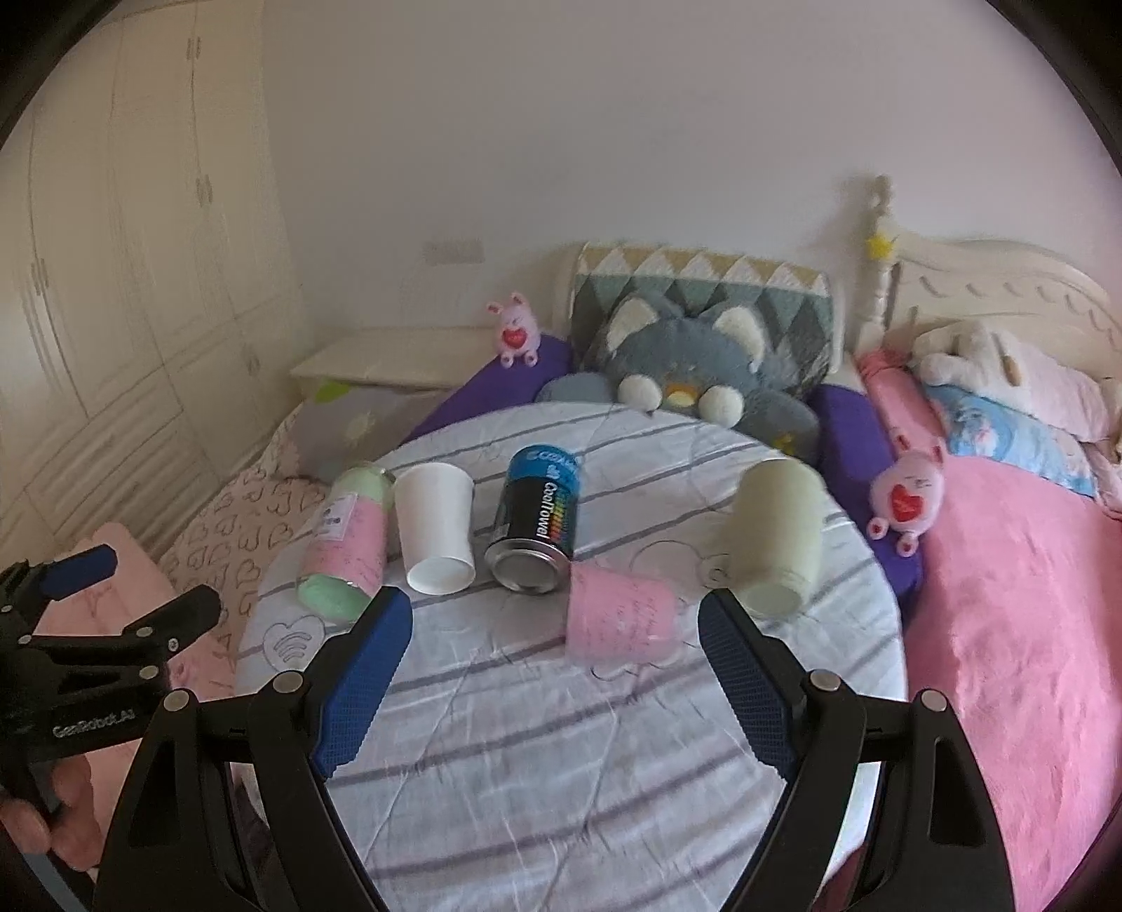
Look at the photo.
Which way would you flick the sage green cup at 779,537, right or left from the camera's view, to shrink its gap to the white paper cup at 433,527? left
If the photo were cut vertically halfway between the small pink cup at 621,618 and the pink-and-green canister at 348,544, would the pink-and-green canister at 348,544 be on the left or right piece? left
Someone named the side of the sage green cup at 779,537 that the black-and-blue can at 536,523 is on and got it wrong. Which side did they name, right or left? right
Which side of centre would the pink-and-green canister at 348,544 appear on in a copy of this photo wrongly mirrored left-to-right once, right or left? right
